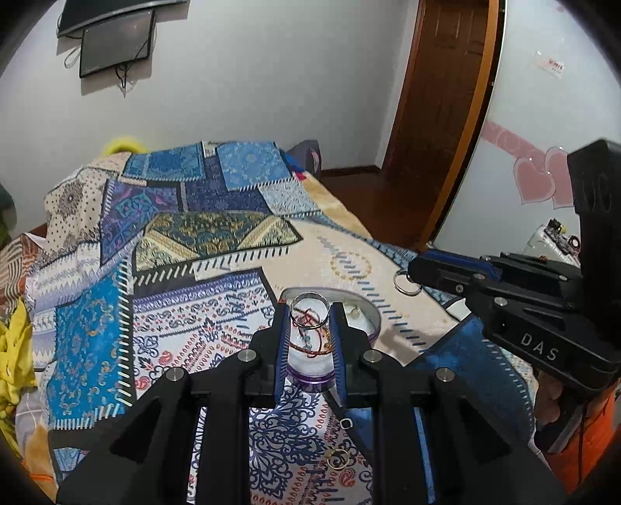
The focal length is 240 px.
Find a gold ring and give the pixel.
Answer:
[336, 460]

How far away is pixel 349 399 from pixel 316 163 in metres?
1.486

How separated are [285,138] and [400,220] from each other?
100.6 cm

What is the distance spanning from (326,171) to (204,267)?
1790mm

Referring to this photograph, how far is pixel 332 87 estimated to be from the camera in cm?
139.5

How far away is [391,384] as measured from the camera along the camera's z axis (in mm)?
62

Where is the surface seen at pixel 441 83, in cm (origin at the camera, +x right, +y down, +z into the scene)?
(98.9, -126.7, 128.3)

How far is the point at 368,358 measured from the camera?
2.93 inches

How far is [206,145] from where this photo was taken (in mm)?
687

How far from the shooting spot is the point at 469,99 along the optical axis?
3.778 feet

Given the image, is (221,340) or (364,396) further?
(221,340)

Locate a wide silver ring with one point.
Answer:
[310,301]

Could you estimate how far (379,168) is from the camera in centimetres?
216.7

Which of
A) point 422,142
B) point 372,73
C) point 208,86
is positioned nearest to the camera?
point 208,86

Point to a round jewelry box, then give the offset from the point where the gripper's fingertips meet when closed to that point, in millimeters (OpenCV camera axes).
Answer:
[370, 315], offset (56, 26, 85)

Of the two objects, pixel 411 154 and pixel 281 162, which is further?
pixel 411 154

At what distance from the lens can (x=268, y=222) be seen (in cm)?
37.2

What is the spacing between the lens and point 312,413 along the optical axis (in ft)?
0.552

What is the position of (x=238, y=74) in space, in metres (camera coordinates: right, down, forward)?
(-0.407, -0.996, 1.034)

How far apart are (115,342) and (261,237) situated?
238 millimetres
